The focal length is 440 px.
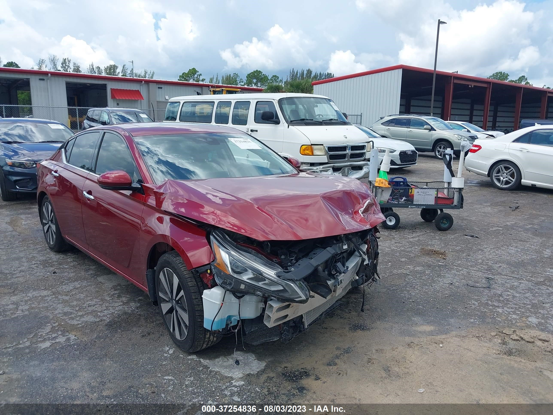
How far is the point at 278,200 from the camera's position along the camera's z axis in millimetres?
3256

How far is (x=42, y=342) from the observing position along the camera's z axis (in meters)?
3.48

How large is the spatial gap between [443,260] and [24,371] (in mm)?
4644

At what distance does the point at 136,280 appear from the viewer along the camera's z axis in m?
3.83

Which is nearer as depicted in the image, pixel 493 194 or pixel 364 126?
pixel 493 194

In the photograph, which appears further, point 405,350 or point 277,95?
point 277,95

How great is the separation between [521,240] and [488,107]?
31.1 meters

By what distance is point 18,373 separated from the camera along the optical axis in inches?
120

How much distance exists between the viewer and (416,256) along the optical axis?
5711 millimetres

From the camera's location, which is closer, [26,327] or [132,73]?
[26,327]

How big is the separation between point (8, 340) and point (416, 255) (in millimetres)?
4592

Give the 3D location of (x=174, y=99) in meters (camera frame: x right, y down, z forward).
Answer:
(-2.79, -2.97, 12.06)

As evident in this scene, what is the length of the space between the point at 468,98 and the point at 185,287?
4350 centimetres

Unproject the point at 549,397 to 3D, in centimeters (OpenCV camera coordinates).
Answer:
(177, 123, 285)

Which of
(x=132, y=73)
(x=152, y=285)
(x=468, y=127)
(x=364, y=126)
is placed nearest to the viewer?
(x=152, y=285)

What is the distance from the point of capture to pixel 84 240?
469cm

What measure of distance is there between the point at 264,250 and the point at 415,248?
364 centimetres

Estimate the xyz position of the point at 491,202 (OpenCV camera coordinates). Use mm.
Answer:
(4637, -113, 9469)

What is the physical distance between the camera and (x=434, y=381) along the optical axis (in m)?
3.02

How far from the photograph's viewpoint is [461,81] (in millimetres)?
28797

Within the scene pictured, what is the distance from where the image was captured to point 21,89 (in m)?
37.4

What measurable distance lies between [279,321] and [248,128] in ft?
25.6

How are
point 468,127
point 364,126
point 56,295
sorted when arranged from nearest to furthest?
point 56,295
point 364,126
point 468,127
